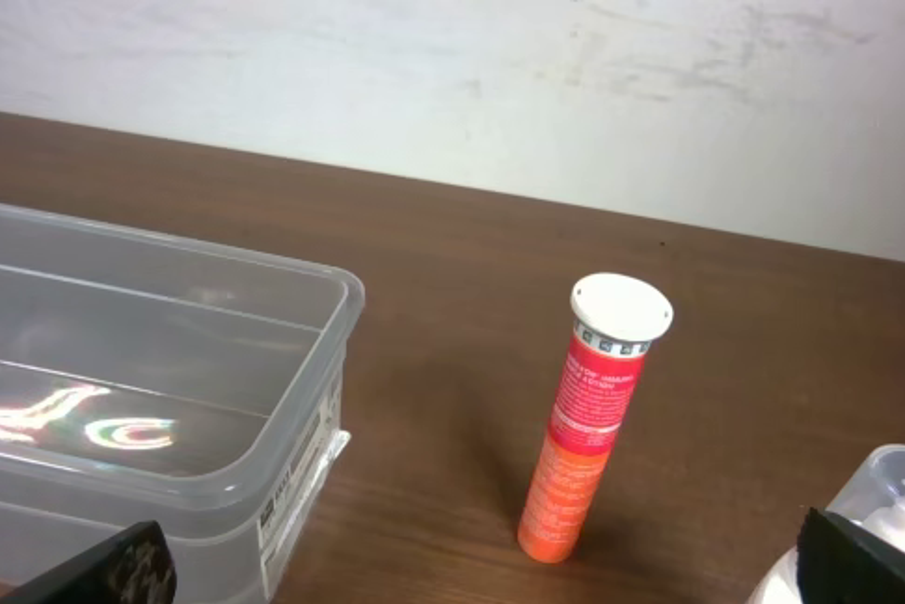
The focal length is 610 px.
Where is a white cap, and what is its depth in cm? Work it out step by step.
Position in the image: (622, 306)
Edges: (573, 295), (671, 320)
Size in pixels = √((671 - 573)² + (320 - 295)²) = 101 px
Physical size ≈ 3.4 cm
Depth = focal length · physical size / size in pixels = 610 · 3.4 / 101 = 20.5 cm
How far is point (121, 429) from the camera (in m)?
0.32
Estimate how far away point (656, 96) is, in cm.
54.0
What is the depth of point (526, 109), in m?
0.57
